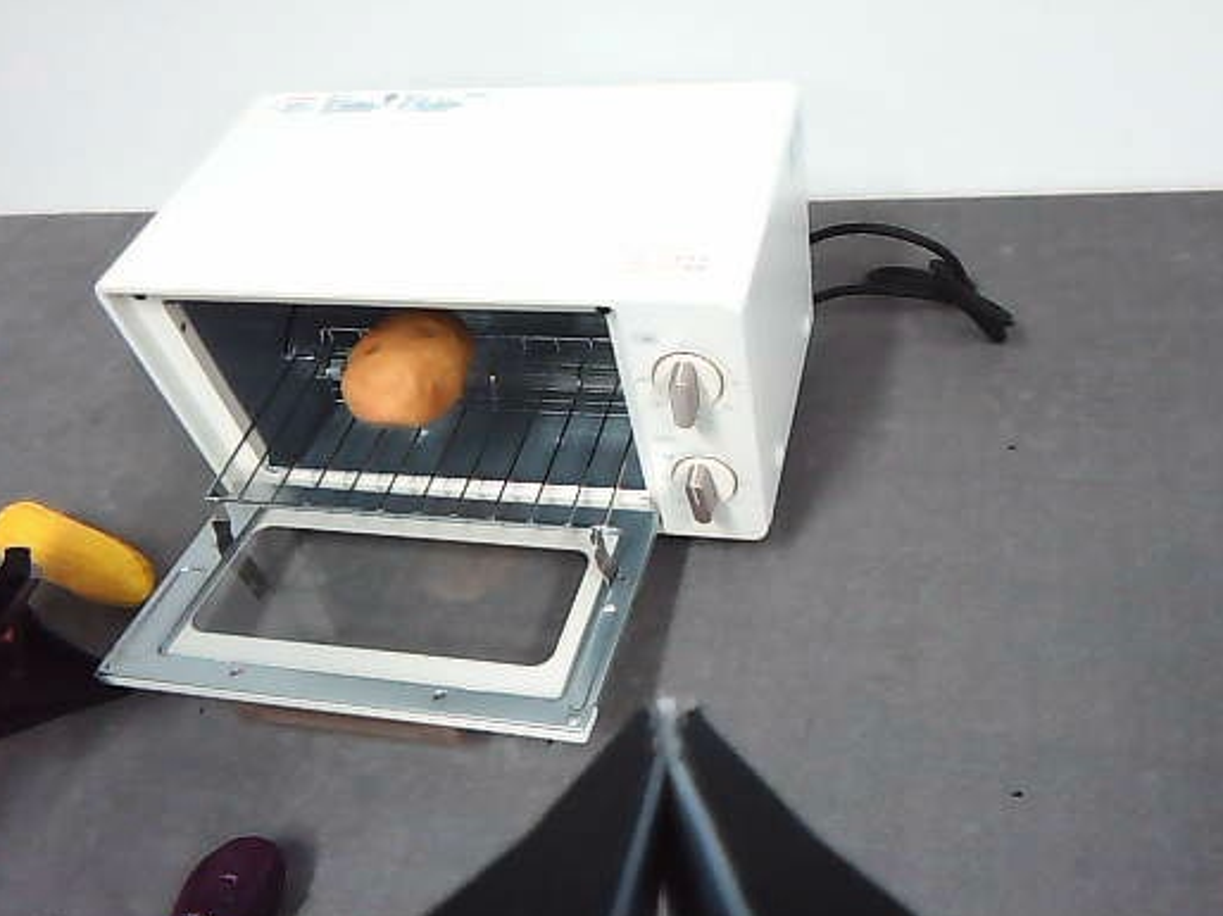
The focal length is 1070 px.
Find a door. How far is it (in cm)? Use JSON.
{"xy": [384, 617], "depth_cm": 66.5}
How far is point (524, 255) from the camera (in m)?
0.54
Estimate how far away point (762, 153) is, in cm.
57.9
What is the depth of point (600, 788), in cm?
10.5
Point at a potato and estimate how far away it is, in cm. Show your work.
Position in the image: (408, 369)
Edge pixels: (343, 371), (469, 371)
Size in the image = 469 - 343 = 126 px
Actual size ≈ 7.1 cm
Depth = focal length * actual size / size in the image = 1070 * 7.1 / 126 = 60.3 cm
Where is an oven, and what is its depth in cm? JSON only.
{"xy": [493, 279], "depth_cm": 53.0}
